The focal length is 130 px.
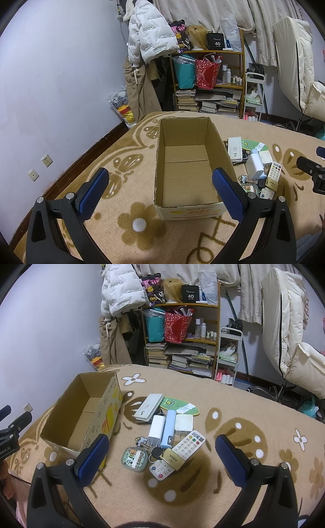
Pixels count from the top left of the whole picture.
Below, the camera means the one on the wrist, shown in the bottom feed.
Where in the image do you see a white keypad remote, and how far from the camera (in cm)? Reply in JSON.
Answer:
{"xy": [189, 442], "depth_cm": 27.3}

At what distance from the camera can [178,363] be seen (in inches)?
46.11

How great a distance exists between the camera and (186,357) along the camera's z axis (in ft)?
3.644

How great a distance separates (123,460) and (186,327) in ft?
3.211

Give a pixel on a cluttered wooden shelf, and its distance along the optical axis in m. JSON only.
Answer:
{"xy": [183, 331], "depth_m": 0.882}

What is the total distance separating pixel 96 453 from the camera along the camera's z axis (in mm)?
78

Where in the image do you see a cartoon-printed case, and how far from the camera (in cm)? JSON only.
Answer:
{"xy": [135, 458], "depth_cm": 24.2}

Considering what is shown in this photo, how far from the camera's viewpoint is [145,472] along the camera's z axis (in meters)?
0.239

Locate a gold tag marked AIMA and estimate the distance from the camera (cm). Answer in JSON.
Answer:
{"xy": [172, 459], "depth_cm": 24.2}

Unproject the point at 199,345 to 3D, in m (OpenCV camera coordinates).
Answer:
(0.336, -0.477, 1.014)

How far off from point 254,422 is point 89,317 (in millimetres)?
1622

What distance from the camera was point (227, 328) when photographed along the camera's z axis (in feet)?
2.488

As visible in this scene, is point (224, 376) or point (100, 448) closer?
point (100, 448)

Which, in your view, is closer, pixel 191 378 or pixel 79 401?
pixel 79 401

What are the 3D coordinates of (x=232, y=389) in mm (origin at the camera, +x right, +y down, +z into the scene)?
(276, -38, 435)

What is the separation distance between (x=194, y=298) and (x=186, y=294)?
0.070m

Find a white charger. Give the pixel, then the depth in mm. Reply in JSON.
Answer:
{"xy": [155, 429], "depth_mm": 272}

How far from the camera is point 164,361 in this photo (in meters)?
1.197

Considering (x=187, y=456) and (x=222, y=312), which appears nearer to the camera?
(x=187, y=456)

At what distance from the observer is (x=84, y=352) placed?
106.6 centimetres

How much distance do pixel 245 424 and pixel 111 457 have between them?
1.233ft

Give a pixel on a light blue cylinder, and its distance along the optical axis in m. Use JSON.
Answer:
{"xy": [168, 428], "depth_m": 0.300}

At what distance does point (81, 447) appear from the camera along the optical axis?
17.4 centimetres
